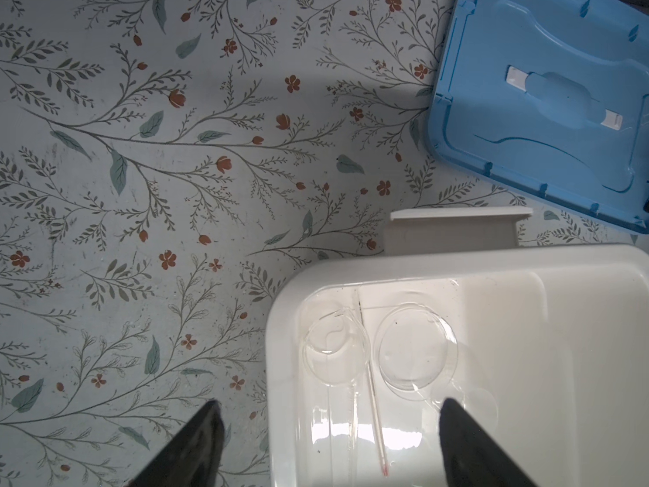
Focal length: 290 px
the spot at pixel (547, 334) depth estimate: 23.4 centimetres
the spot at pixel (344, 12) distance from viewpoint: 32.6 centimetres
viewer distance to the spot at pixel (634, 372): 17.8 centimetres
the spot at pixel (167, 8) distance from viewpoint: 30.1 centimetres
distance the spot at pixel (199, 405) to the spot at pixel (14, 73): 34.1 centimetres
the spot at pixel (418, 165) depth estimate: 33.5 centimetres
